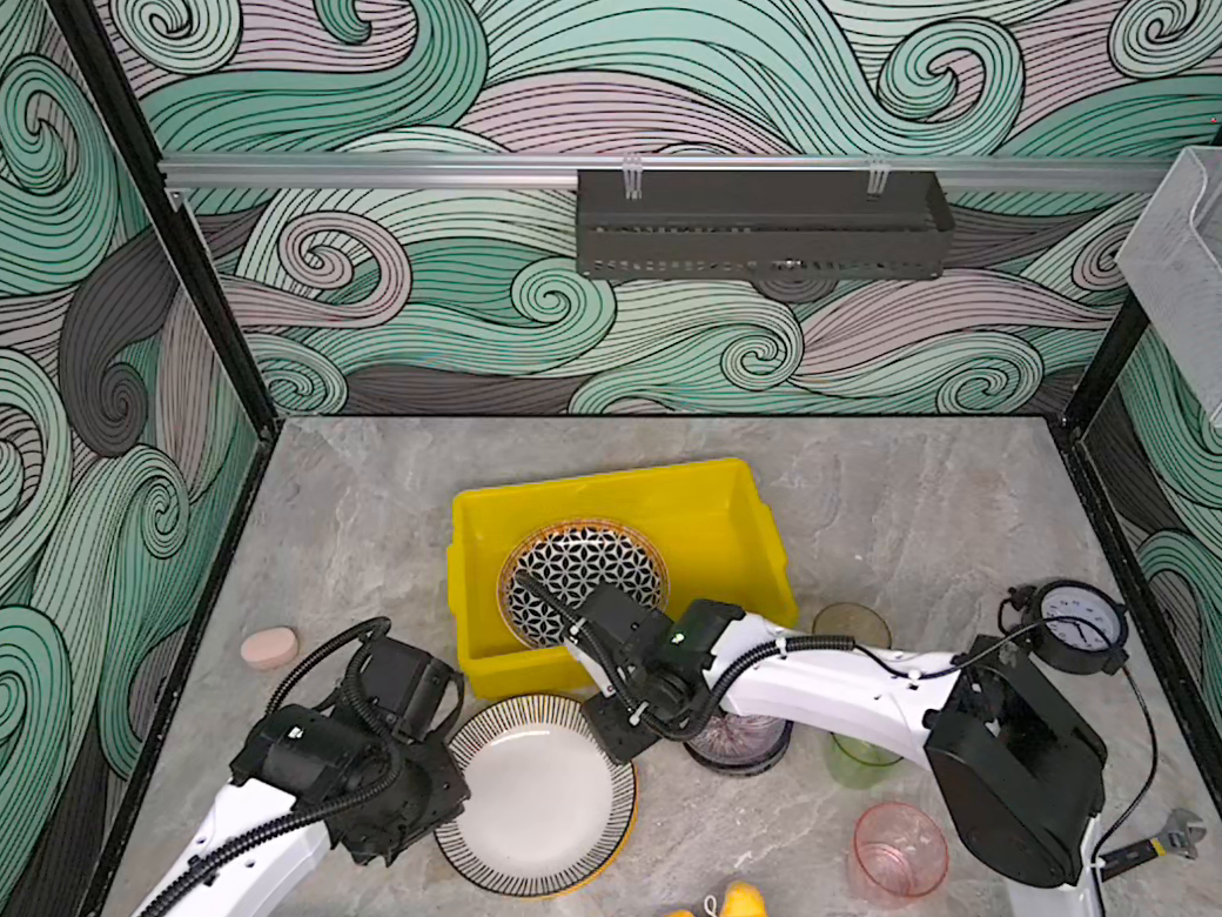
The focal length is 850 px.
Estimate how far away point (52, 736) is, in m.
0.829
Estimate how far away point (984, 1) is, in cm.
85.5
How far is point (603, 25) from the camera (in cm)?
86.5
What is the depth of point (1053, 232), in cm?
105.1
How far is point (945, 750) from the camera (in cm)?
48.2
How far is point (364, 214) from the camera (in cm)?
103.3
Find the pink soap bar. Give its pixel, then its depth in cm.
(257, 651), 97.9 cm
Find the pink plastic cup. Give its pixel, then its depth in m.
(897, 859), 0.837 m
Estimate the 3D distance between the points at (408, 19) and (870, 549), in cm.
79.8
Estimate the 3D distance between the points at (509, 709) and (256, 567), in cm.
40.4
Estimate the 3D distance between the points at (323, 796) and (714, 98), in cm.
77.8
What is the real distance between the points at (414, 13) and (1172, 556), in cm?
107.7
